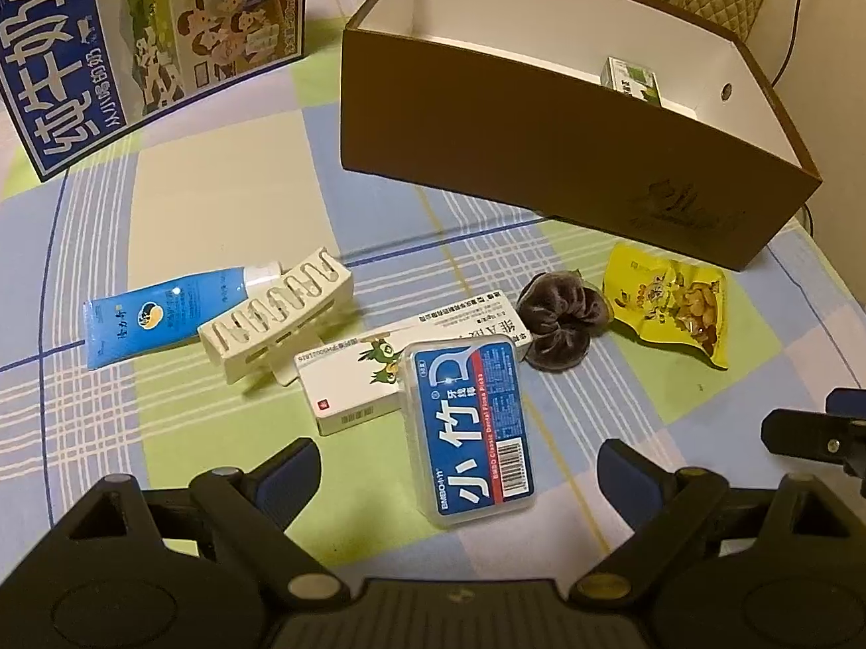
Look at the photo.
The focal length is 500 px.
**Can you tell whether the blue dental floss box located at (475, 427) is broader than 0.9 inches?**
yes

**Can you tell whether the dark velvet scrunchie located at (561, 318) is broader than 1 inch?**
yes

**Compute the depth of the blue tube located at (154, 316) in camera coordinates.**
Its depth is about 263 millimeters.

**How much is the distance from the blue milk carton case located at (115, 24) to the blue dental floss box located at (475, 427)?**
roughly 384 millimeters

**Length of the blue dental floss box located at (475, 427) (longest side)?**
Around 84 millimeters, longest side.

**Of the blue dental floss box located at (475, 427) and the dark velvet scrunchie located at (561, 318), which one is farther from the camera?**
Probably the dark velvet scrunchie.

